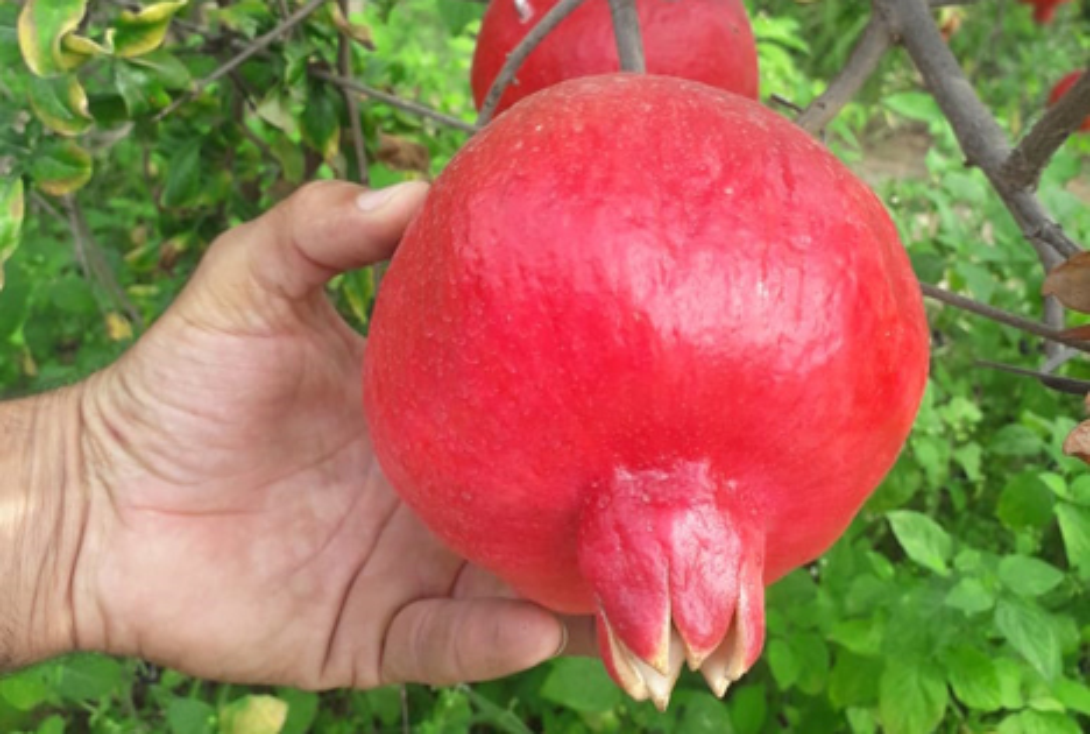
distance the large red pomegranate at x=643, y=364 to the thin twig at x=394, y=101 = 19 cm
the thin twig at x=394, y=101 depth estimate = 48 cm
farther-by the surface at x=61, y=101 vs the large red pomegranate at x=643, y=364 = 8 cm
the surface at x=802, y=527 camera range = 35 cm
